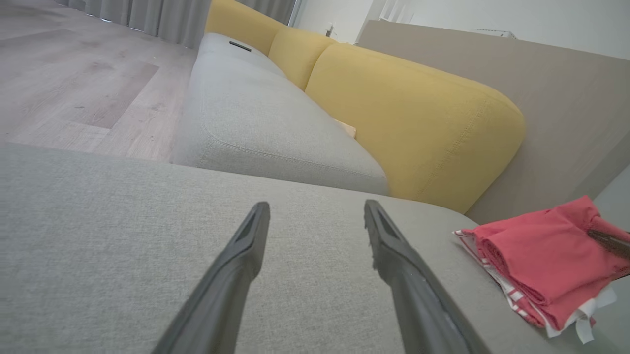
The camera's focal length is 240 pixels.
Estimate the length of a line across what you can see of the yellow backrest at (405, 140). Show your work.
True span ≈ 44.0 cm
Edge pixels: (389, 190), (429, 67)
Span in pixels = √((429 - 389)² + (190 - 67)²) = 129 px
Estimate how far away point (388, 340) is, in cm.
18.8
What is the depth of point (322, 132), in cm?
70.3
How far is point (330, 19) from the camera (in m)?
2.063
